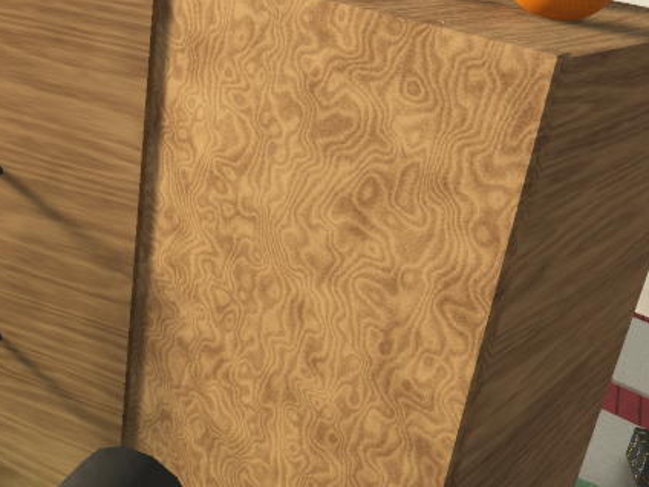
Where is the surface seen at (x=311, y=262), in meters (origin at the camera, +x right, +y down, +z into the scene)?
(-0.008, 0.010, 0.471)

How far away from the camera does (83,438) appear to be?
62.4 cm

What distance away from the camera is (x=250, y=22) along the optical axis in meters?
0.456

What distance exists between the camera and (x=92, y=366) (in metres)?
0.597

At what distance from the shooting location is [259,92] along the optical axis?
0.464 meters

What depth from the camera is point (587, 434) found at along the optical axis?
696 mm

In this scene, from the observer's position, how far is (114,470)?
32.2cm

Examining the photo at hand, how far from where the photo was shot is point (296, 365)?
0.497 m

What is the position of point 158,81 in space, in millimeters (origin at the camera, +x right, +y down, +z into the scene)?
(-101, -99, 510)

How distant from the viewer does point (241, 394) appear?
1.743 ft

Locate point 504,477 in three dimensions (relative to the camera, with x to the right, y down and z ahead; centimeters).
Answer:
(11.0, 14.4, 53.5)

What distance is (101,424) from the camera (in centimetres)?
61.3
